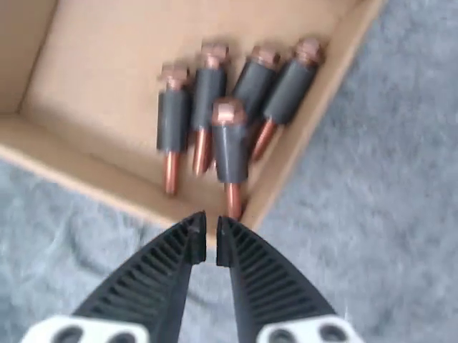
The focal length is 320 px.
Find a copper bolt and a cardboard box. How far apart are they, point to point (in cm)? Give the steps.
Copper bolt: pixel (269, 128), depth ≈ 19.8 cm
Cardboard box: pixel (81, 61), depth ≈ 20.1 cm
Difference across the image ≈ 12.3 cm
Depth difference = 20.1 - 19.8 = 0.3 cm
Distance = √(difference across the image² + depth difference²) = √(12.3² + 0.3²) = 12.3 cm
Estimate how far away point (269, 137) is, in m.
0.200
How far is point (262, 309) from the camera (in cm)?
8.4
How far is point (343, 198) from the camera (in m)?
0.209
